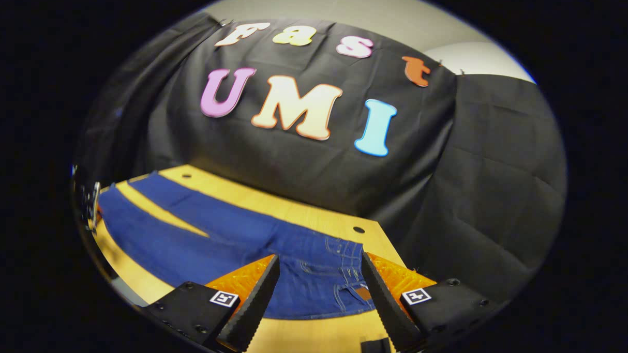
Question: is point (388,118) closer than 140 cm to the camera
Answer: Yes

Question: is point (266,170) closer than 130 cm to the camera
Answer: Yes

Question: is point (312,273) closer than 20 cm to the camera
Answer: No

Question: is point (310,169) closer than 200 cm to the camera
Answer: Yes

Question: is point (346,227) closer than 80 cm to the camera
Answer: Yes

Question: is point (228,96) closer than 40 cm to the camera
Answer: No

